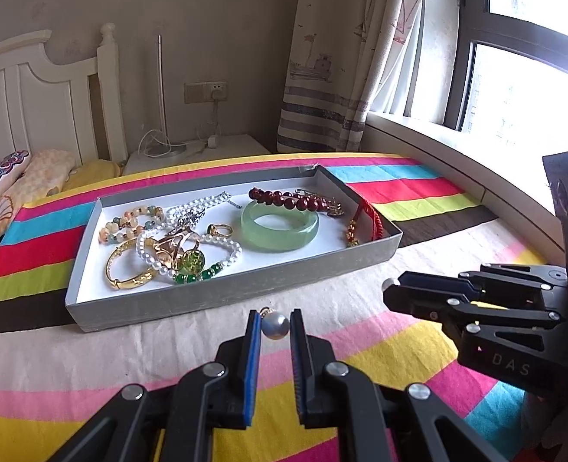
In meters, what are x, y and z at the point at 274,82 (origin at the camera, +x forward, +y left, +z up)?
(1.051, 0.038, 0.656)

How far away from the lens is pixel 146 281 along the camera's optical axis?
0.651ft

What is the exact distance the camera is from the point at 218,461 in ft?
0.334

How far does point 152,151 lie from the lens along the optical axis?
0.898 meters

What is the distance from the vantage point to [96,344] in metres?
0.149

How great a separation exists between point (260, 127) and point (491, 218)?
3.304ft

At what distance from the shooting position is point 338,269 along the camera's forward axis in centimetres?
22.6

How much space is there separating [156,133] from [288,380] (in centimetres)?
103.3

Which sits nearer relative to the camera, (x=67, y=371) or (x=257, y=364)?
(x=257, y=364)

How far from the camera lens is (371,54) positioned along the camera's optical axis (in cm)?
55.5

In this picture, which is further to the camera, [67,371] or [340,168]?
[340,168]

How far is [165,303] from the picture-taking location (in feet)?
0.552

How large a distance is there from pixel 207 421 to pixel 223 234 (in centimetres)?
21.8

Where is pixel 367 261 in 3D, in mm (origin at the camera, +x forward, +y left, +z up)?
(237, -77, -27)

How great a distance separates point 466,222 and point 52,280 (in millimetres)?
544

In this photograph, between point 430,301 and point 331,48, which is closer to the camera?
point 430,301

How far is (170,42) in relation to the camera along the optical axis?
2.567 ft

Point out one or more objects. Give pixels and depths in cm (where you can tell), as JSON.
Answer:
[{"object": "pearl earring", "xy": [275, 325], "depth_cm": 12.0}, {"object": "white nightstand", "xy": [198, 150], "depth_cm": 92.8}, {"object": "green jade bangle", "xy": [279, 225]}, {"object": "dark red bead bracelet", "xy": [294, 199]}, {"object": "window sill", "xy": [471, 154]}, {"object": "grey shallow box", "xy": [207, 297], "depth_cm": 18.1}]
